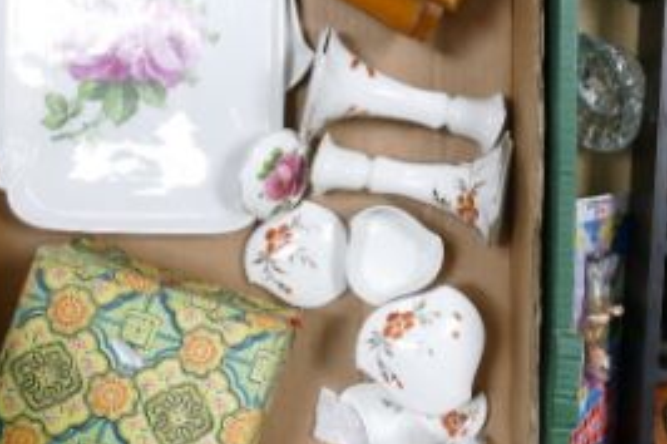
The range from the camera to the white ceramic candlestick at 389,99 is nine hundred forty-nine millimetres.
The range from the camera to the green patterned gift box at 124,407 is eight hundred seventy millimetres.
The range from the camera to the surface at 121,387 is eight hundred seventy-one millimetres.
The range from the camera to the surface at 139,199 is nine hundred fifty-six millimetres.
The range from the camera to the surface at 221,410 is eight hundred seventy-one millimetres.
